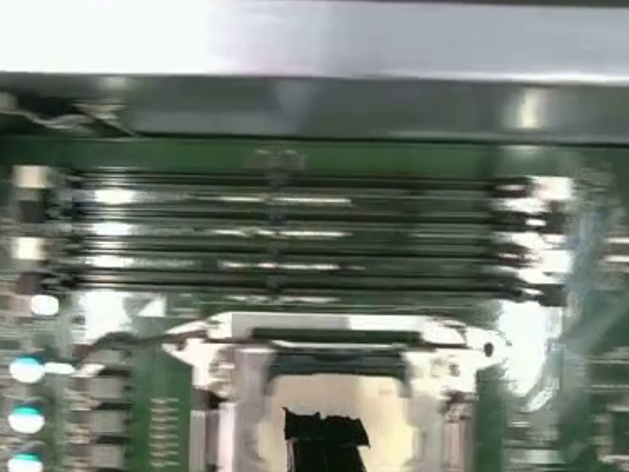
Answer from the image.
The picture puts the surface at 144,457 at a depth of 208 millimetres.
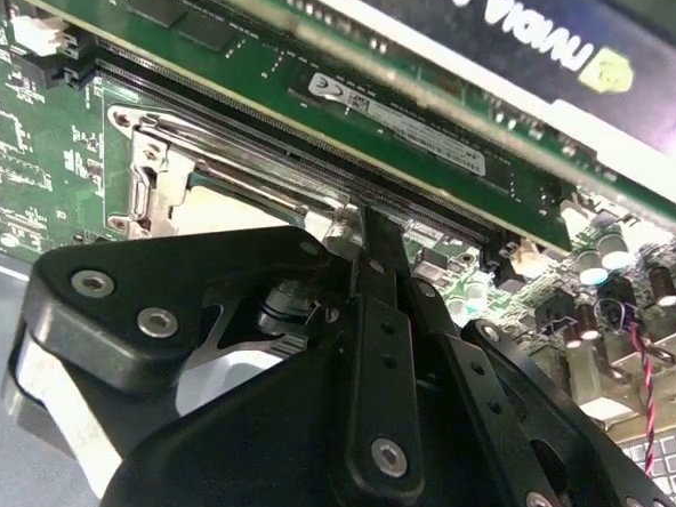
The picture puts the surface at 249,50 at a depth of 106 millimetres.
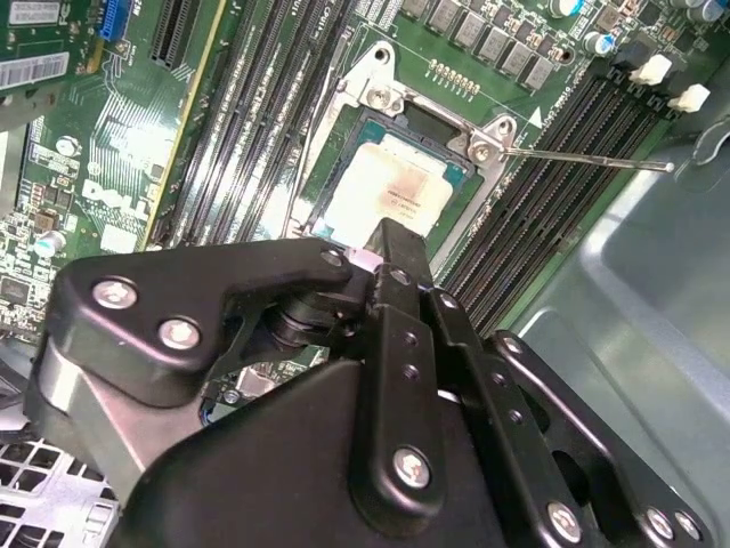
The picture puts the surface at 674,516 at a depth of 86 millimetres.
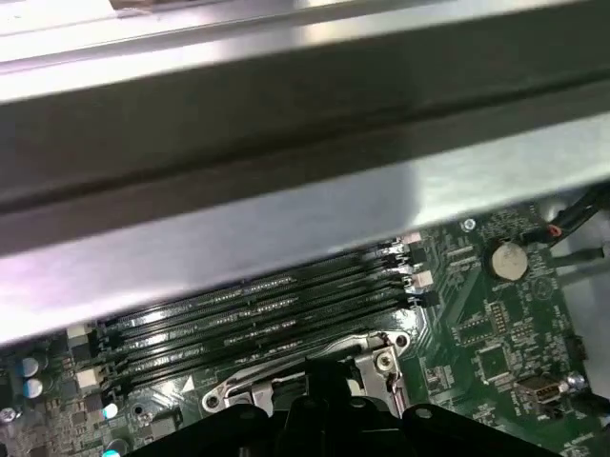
The picture puts the surface at 302,269 at a depth of 183 millimetres.
